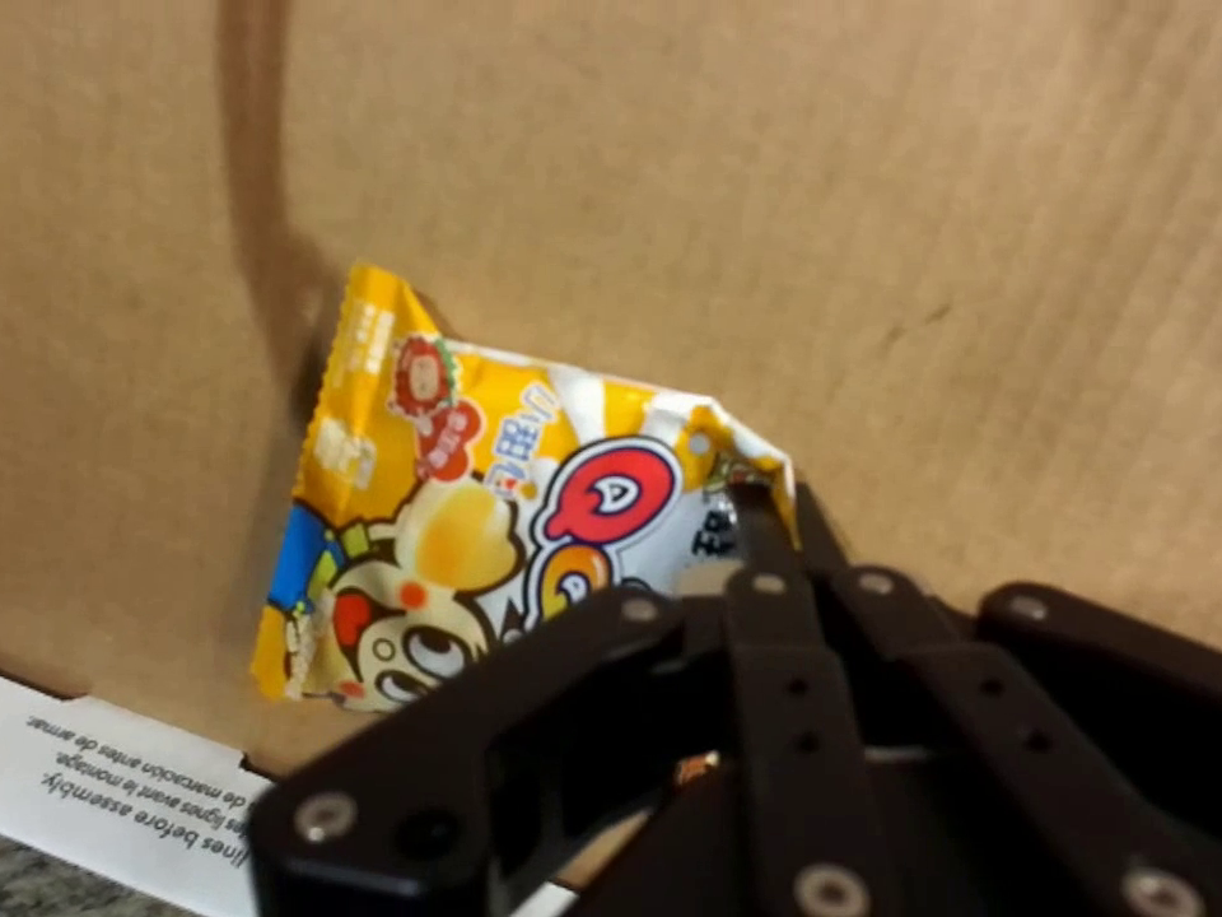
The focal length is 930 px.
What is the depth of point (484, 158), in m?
0.17
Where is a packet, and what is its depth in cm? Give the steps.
Pixel: (513, 479)
Edges: (298, 475), (676, 579)
Apparent span = √((676 − 298)² + (579 − 475)²) = 392 px
Actual span ≈ 7.2 cm
Depth = focal length × actual span ÷ apparent span = 930 × 7.2 ÷ 392 = 17.1 cm
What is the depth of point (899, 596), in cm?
12.7
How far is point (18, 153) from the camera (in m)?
0.18
